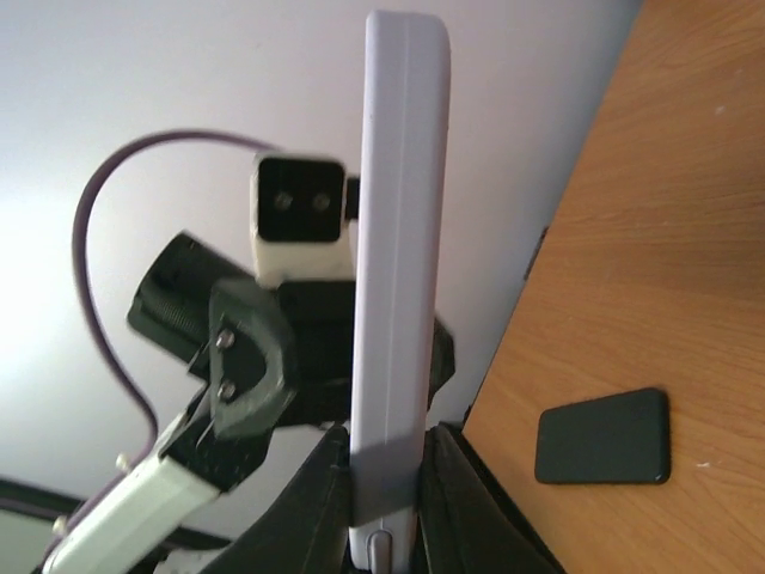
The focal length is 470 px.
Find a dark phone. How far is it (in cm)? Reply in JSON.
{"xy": [610, 439], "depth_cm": 37.7}
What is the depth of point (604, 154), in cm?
56.4
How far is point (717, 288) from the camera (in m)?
0.343
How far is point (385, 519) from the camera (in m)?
0.080
